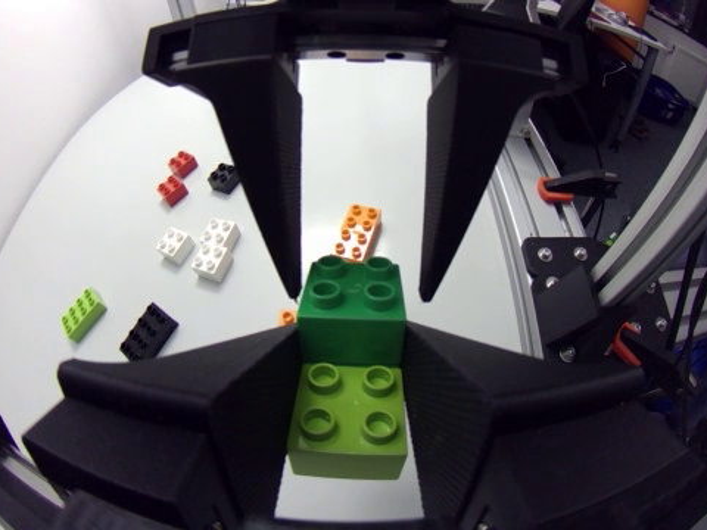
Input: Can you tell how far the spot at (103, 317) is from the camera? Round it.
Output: Maybe 0.31 metres.
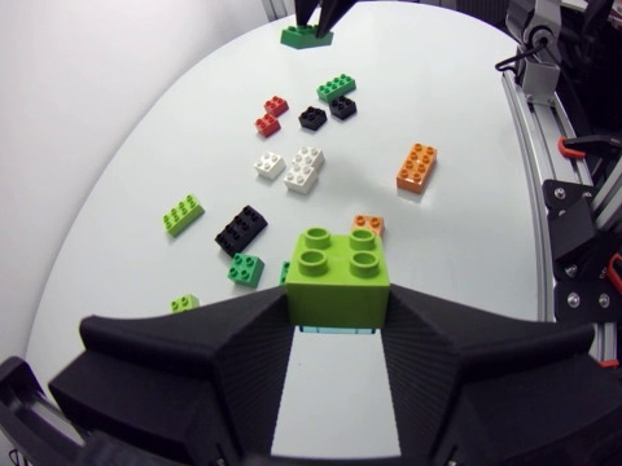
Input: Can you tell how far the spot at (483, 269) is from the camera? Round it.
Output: Maybe 0.26 metres.
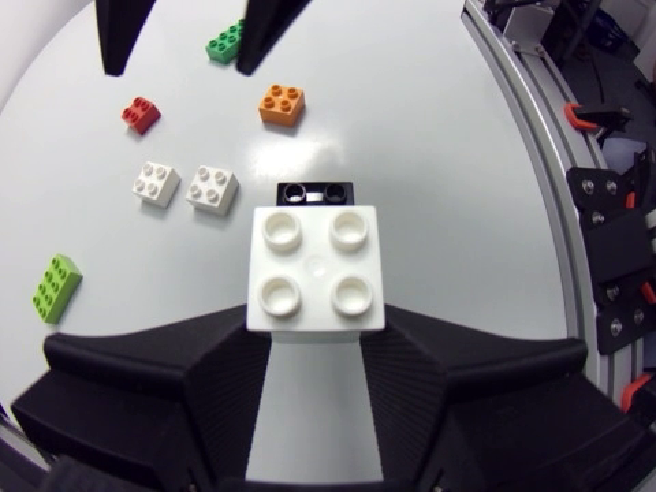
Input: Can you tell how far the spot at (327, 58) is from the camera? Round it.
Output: Maybe 0.29 metres.
